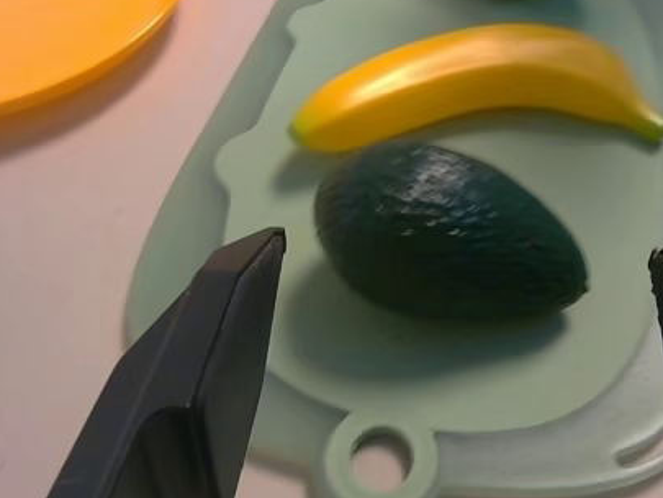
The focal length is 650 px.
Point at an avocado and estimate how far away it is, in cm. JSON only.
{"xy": [426, 228], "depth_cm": 19.2}
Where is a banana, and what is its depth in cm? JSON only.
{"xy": [509, 64], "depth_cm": 27.7}
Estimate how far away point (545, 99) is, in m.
0.285
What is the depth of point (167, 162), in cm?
27.8
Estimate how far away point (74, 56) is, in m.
0.314
